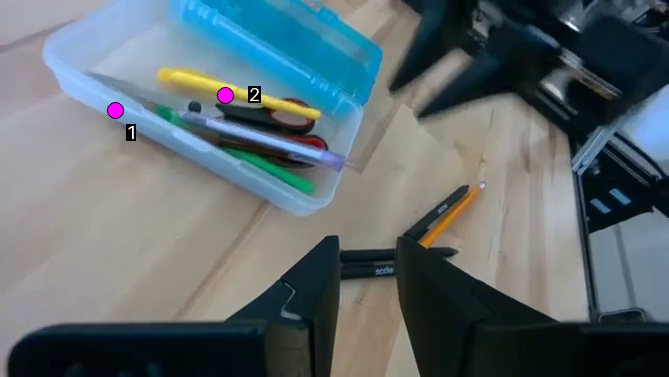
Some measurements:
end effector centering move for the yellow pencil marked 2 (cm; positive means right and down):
(-10.4, -3.5)
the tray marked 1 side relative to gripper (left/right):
left
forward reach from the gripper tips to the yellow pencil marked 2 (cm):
19.6
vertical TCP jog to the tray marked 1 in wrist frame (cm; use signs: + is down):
-2.8
